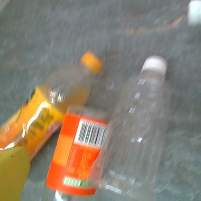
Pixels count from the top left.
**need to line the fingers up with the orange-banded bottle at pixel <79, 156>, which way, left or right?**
left

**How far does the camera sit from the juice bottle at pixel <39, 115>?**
22.4 centimeters

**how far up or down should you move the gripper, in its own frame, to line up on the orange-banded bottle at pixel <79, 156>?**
7.3 centimeters down

